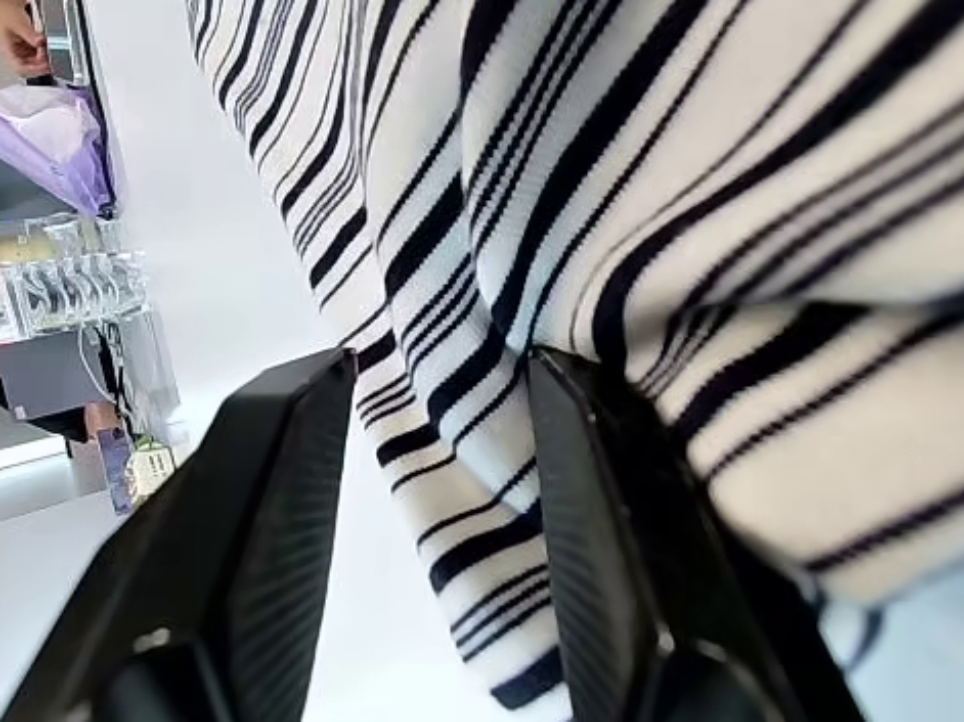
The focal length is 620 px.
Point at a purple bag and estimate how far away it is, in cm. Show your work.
Position in the image: (46, 142)
Endpoints: (44, 87), (48, 191)
Span in pixels = √((48 − 44)² + (191 − 87)²) = 104 px
Physical span ≈ 9.8 cm
Depth = focal length × physical span / span in pixels = 620 × 9.8 / 104 = 58.4 cm
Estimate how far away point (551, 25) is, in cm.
7.1
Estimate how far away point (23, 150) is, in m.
0.59
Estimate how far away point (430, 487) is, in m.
0.12
